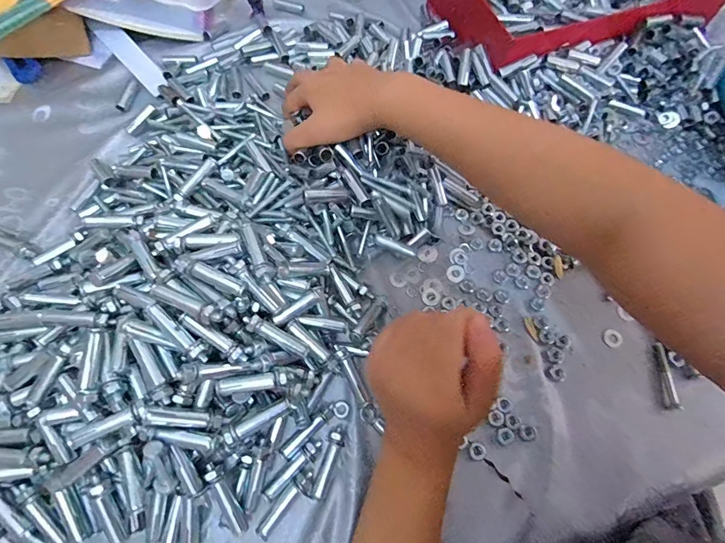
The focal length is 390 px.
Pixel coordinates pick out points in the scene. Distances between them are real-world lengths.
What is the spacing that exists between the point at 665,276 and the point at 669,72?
31.8 centimetres

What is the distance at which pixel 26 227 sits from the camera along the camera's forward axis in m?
0.378

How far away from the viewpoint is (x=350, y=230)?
1.175ft

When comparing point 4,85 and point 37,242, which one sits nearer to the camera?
point 37,242

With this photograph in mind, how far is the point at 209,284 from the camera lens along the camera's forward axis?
29.3cm

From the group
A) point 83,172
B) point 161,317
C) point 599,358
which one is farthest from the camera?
point 83,172

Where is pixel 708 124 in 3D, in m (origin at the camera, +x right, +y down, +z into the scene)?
(0.387, -0.164, 0.439)

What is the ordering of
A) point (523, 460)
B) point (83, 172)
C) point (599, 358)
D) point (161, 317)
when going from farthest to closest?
point (83, 172)
point (599, 358)
point (523, 460)
point (161, 317)

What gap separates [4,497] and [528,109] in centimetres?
55.7

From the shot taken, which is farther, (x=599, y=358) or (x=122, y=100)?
(x=122, y=100)

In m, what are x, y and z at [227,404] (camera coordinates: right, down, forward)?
(-0.099, 0.097, 0.287)

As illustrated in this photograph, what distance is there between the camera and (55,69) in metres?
0.458

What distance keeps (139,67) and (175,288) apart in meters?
0.317

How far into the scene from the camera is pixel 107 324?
298mm

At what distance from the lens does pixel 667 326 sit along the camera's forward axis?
26.6 centimetres

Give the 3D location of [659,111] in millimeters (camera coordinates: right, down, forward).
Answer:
(337, -182, 446)

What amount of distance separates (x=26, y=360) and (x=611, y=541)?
1.554ft

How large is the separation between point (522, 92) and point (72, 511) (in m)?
0.541

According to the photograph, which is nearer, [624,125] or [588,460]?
[588,460]

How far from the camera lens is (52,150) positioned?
1.374 ft

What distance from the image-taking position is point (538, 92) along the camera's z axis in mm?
417

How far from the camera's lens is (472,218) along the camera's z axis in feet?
1.305

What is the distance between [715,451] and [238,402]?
0.392 meters
